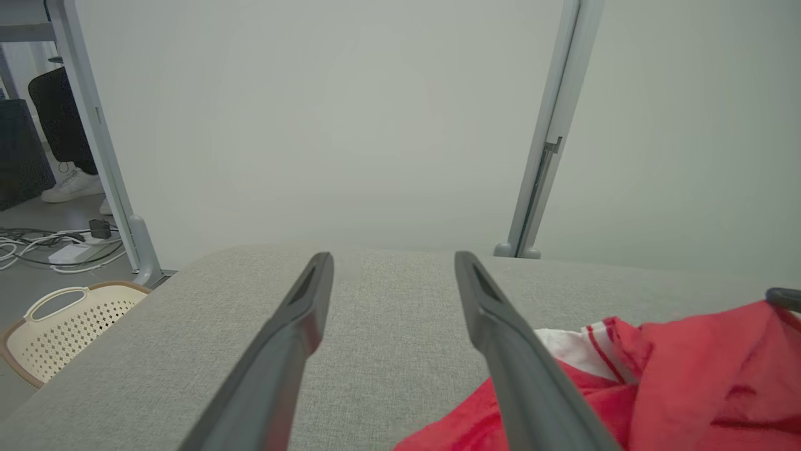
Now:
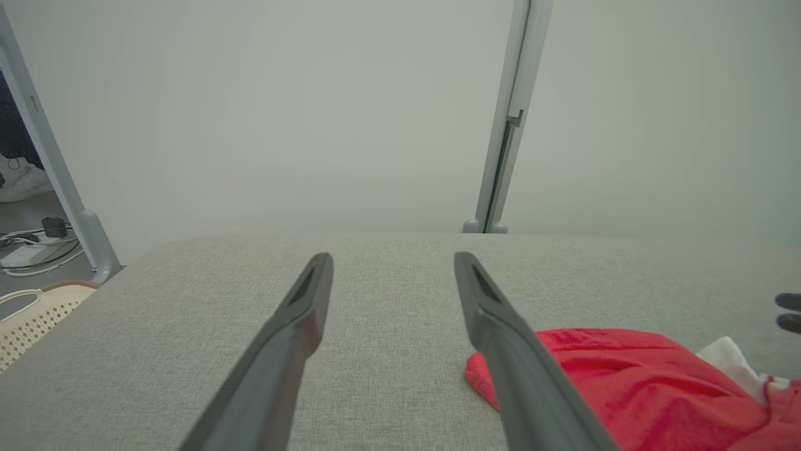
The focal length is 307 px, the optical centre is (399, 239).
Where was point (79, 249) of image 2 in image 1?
[121, 251]
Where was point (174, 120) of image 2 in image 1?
[225, 135]
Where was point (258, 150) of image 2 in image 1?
[300, 166]
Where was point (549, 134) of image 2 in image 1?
[587, 162]
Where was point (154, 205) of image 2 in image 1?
[198, 213]
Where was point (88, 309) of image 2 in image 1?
[146, 311]
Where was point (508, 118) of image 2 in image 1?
[546, 144]
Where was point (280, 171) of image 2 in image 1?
[319, 187]
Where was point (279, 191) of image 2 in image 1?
[316, 207]
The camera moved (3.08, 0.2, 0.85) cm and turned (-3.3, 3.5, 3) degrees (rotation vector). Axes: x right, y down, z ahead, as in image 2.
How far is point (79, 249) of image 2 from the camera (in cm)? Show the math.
Same point in image 1: (121, 251)
Lens distortion: too large to triangulate
Depth ≈ 102.4 cm
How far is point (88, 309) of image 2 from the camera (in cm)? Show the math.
Same point in image 1: (146, 311)
Lens distortion: too large to triangulate
Depth ≈ 29.9 cm
